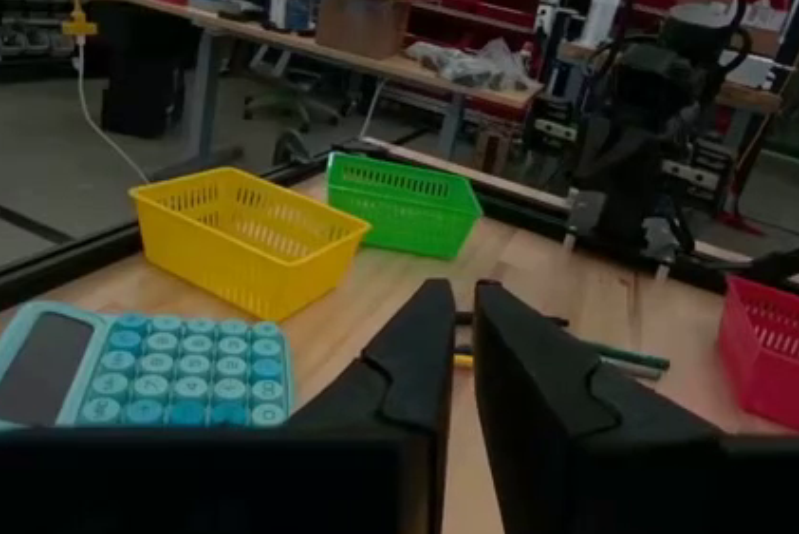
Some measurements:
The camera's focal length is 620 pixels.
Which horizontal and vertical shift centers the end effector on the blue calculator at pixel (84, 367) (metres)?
0.182m to the left, then 0.129m down.
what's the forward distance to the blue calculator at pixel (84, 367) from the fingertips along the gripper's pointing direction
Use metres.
0.172m.
